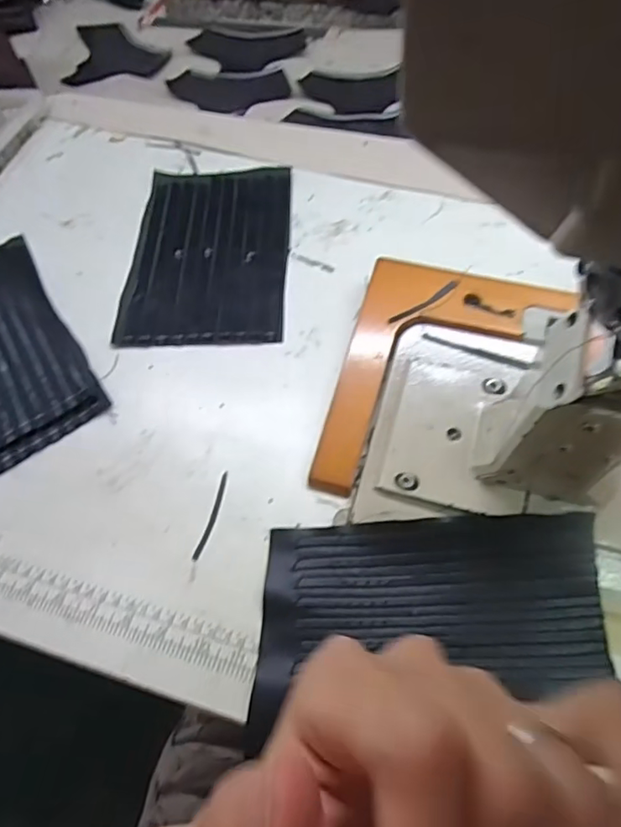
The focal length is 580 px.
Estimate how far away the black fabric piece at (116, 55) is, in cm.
87.5
